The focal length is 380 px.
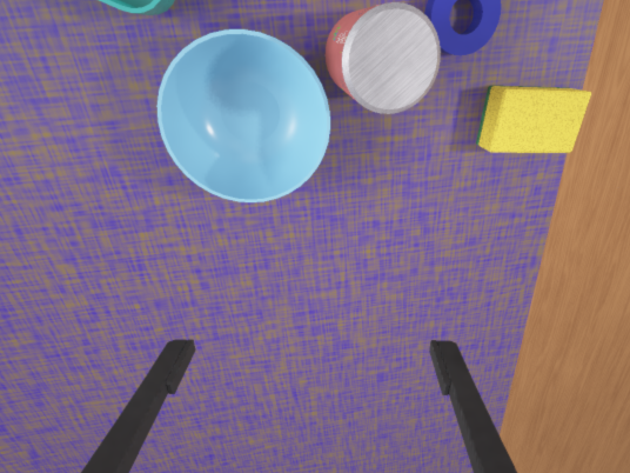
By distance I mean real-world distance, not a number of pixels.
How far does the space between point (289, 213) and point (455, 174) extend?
0.200 meters

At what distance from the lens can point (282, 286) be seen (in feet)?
1.597

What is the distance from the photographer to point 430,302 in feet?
1.722

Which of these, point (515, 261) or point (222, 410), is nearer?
point (515, 261)

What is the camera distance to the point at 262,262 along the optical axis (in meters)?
0.468

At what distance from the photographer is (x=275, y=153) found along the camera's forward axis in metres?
0.394

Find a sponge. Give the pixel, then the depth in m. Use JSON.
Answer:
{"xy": [531, 119], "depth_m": 0.377}

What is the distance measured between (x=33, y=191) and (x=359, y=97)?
34.5 centimetres

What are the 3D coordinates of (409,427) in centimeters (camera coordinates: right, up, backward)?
(16.7, -33.5, -65.5)

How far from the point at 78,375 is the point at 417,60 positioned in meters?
0.559

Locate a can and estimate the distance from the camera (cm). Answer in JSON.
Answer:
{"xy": [384, 57], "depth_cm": 26.8}

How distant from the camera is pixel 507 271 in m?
0.511

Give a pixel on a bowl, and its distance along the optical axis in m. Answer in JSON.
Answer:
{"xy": [243, 115], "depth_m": 0.380}

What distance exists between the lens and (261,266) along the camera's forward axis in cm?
47.0

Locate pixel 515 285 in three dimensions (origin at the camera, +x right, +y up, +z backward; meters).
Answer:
(0.288, -0.069, -0.525)

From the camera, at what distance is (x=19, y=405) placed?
1.762 feet

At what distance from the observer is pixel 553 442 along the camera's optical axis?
6.251 ft

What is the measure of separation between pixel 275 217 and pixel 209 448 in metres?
0.428
